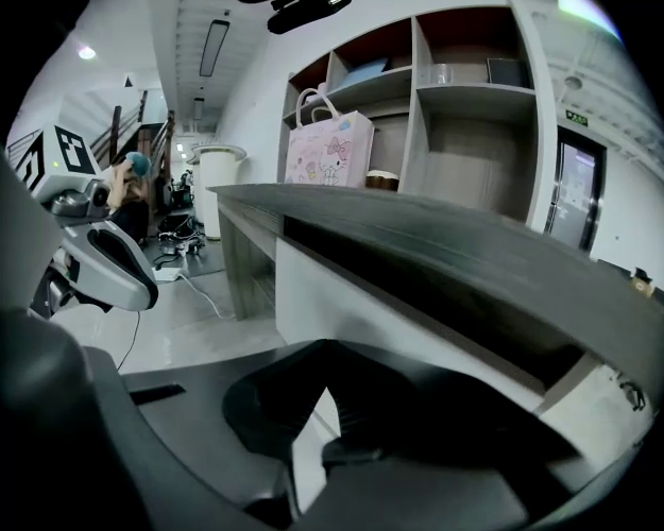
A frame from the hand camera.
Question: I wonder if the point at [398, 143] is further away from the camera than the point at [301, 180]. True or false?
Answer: false

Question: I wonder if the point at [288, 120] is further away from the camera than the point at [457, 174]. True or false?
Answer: true

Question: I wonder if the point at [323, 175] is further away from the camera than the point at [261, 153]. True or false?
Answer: false

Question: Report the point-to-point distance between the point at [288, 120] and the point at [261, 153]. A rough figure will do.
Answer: Roughly 63 cm in a straight line.

